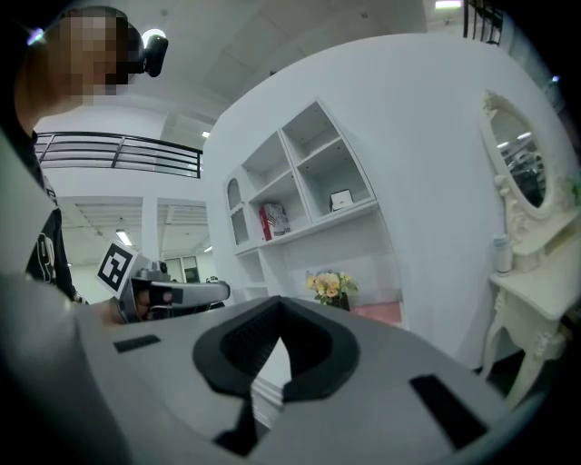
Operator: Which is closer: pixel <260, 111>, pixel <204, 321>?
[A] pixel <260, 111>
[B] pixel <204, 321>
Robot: B
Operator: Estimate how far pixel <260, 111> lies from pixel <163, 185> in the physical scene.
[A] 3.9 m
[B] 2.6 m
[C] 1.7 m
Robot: C
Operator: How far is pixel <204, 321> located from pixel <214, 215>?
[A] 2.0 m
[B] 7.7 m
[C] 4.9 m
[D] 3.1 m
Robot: A
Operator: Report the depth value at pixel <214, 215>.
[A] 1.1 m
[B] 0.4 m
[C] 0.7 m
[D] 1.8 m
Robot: D
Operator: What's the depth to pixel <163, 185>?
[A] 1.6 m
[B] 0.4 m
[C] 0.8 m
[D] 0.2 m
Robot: A
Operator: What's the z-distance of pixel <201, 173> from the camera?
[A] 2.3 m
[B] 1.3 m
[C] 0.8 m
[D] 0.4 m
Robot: A
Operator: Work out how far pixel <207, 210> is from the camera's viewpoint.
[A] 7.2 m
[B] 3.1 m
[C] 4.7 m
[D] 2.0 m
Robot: D
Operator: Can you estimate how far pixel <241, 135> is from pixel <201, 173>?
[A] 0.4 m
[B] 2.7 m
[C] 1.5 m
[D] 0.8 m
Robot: C
